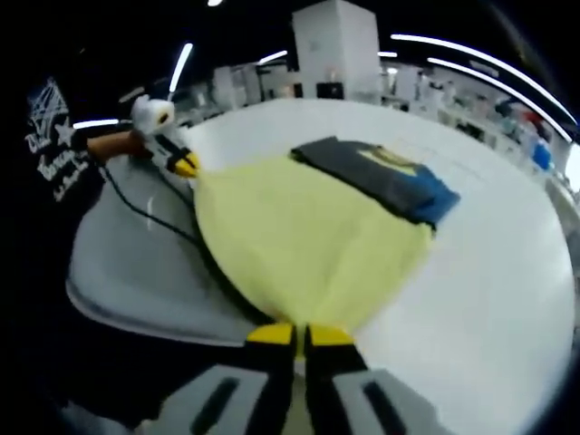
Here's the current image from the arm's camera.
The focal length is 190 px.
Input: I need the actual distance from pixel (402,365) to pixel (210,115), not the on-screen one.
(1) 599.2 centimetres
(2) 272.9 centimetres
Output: 1
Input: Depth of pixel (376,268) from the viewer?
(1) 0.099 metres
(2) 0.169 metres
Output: 2
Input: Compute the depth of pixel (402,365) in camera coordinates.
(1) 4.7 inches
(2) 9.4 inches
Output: 1
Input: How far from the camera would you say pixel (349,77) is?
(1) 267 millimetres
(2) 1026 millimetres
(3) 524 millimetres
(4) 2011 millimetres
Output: 4
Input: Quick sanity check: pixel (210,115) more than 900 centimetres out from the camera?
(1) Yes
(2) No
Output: 2
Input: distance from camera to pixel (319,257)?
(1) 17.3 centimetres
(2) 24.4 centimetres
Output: 1
